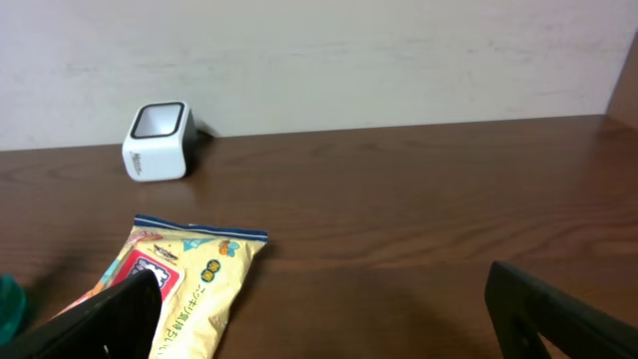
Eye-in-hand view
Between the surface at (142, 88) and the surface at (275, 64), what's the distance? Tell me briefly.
Approximately 241 millimeters.
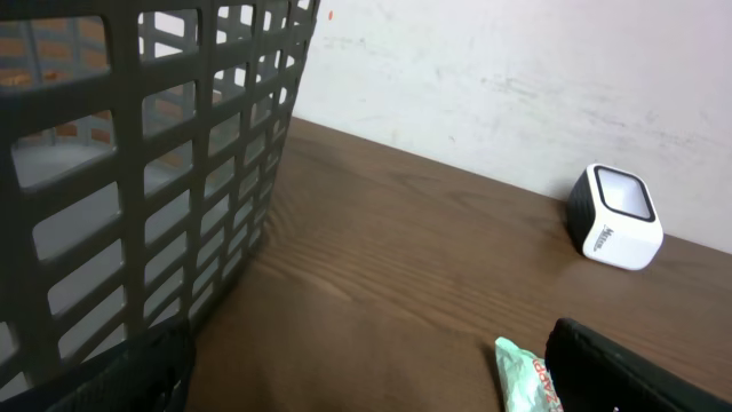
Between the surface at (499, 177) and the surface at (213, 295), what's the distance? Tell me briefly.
Approximately 485 millimeters.
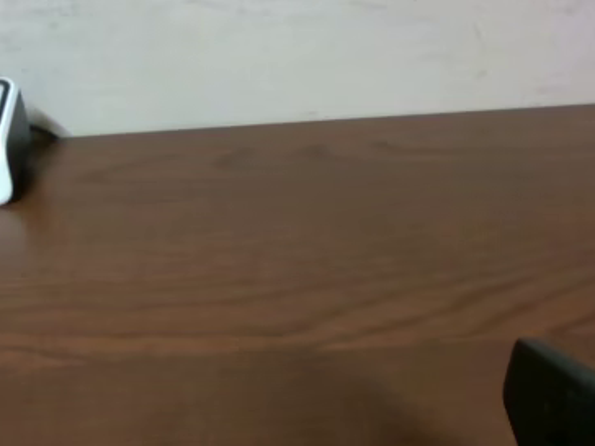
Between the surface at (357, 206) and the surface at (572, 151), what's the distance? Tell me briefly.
Approximately 235 millimeters.
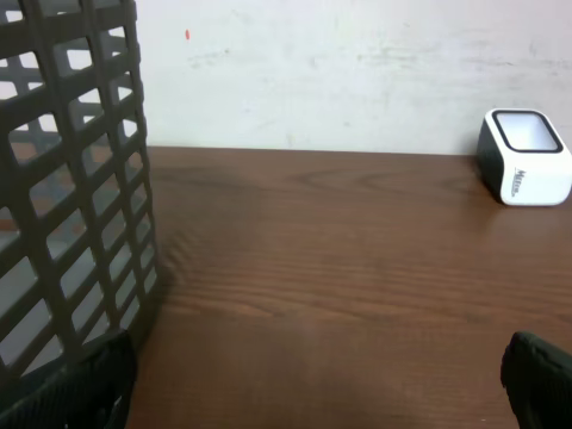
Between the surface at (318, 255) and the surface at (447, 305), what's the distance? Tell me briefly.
Approximately 131 millimeters.
